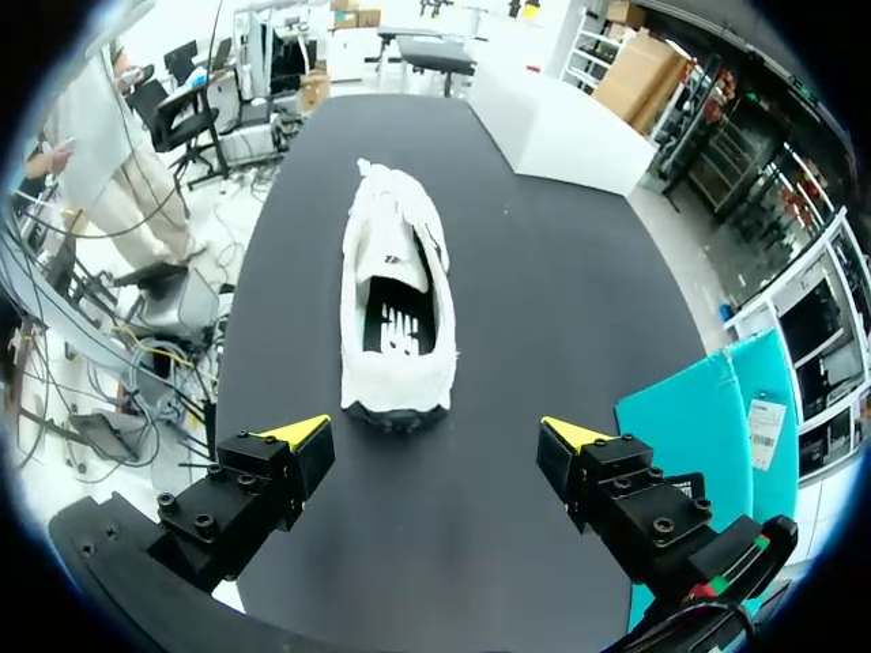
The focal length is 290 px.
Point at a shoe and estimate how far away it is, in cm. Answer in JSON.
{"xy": [398, 305], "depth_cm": 24.7}
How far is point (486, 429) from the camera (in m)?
0.243
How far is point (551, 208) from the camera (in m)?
0.417
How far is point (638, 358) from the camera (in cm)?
30.8
